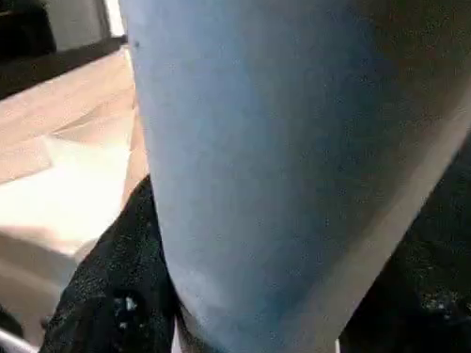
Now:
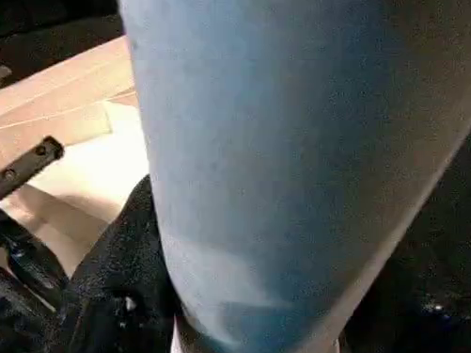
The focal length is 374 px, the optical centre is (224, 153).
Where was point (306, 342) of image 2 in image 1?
on the gripper
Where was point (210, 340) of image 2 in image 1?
on the gripper
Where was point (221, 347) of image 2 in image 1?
on the gripper
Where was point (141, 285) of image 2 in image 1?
on the gripper
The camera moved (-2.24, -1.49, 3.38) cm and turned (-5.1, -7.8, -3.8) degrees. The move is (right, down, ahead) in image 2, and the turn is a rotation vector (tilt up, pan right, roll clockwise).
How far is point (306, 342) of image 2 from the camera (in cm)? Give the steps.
In image 1: it moves with the camera, so can't triangulate
Depth ~ 7.6 cm
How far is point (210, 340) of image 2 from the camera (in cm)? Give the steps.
In image 1: it moves with the camera, so can't triangulate
Depth ~ 8.0 cm
